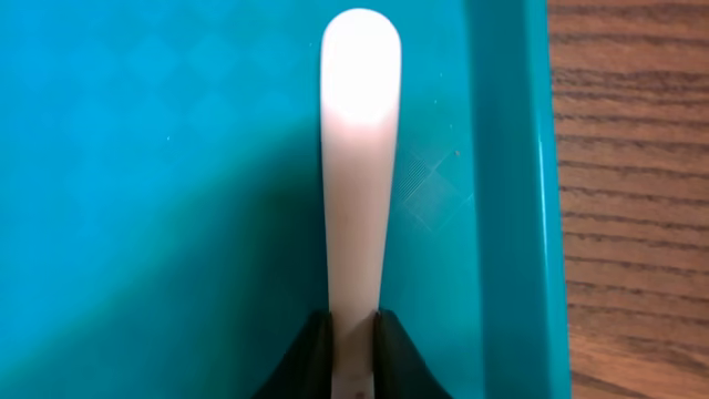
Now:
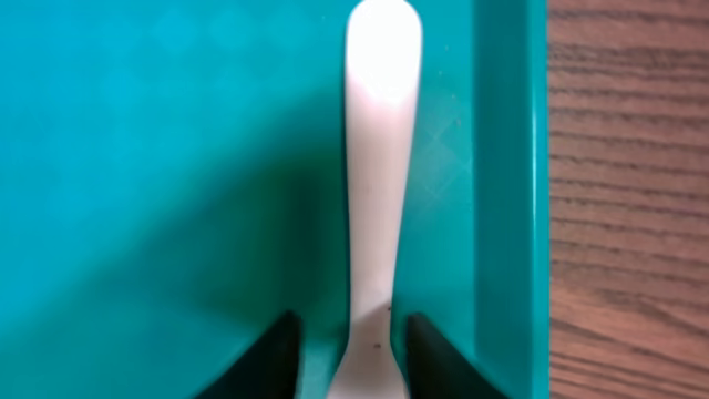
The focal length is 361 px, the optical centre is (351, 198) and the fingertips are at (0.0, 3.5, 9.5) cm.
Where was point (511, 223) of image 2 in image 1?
[521, 264]
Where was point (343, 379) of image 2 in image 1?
out of view
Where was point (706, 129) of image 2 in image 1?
out of view
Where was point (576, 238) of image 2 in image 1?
[593, 279]
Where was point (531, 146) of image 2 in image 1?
[538, 176]
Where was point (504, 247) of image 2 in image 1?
[514, 292]
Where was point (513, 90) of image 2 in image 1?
[517, 116]
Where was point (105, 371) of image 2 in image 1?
out of view
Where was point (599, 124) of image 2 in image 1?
[610, 153]
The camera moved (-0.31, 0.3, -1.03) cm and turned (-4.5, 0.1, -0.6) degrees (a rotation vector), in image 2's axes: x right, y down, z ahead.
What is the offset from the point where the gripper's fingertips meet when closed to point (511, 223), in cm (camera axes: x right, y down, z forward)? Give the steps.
In image 1: (521, 264)
Lens distortion: small
Without the rotation = (521, 264) rotated by (4.5, -0.1, 0.6) degrees = (518, 237)
Disparity in y = 237 - 223 = 14 px
Pixels from centre = 237 - 198 = 39 px
Depth = (focal length * move down - pixels from centre * move ahead) / disparity = (361 * 0.3 - 39 * (-1.03)) / 14 = (108.3 - (-40.17)) / 14 = 148.47 / 14 = 10.6 cm
Right of the camera = (x - centre x) * depth / focal length = (511 - 351) * 10.6 / 361 = 4.7 cm
Down from the camera = (y - centre y) * depth / focal length = (223 - 198) * 10.6 / 361 = 0.7 cm
Offset = (right, down, depth) - fingertips = (4.7, 0.7, 10.6) - (0.0, 3.5, 9.5) = (4.7, -2.8, 1.1) cm
Would the fingertips close on that exact spot? no
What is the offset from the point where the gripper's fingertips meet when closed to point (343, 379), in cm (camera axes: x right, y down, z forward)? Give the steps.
In image 1: out of view, so can't triangulate
Depth: about 11.1 cm
Right of the camera = (x - centre x) * depth / focal length = (343 - 351) * 11.1 / 361 = -0.2 cm
Down from the camera = (y - centre y) * depth / focal length = (379 - 198) * 11.1 / 361 = 5.6 cm
Offset = (right, down, depth) - fingertips = (-0.2, 5.6, 11.1) - (0.0, 3.5, 9.5) = (-0.2, 2.1, 1.6) cm
Would the fingertips close on that exact spot? no
